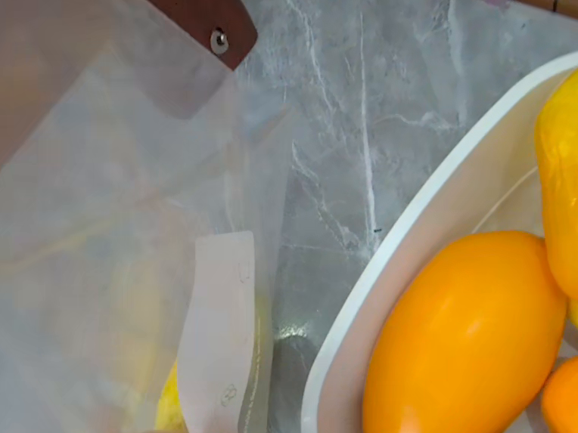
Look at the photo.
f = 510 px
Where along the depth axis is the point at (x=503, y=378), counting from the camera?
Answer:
25.0 centimetres.
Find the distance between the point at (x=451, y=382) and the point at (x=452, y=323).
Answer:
2.8 centimetres.
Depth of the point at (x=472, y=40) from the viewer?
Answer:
41.4 centimetres.
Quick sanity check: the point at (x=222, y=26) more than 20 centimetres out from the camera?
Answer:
Yes.
